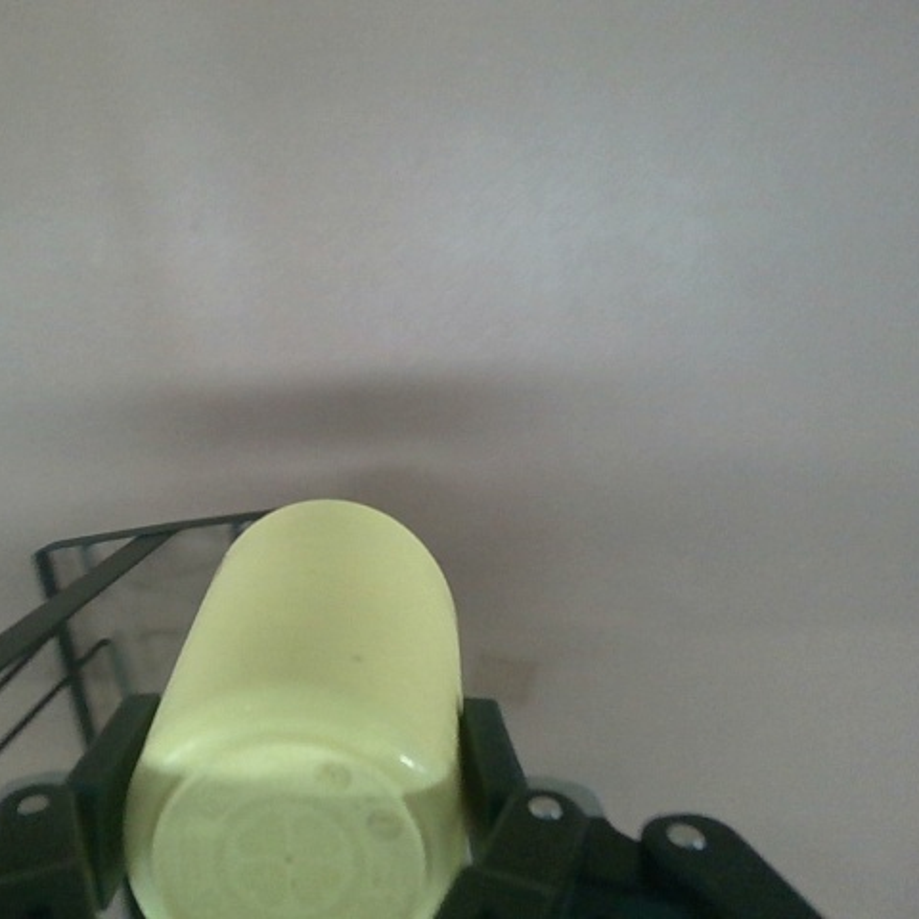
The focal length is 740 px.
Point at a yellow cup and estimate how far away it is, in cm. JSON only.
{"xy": [297, 785], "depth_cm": 11.6}
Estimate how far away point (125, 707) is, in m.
0.15
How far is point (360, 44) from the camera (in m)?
0.32
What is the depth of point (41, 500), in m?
0.37
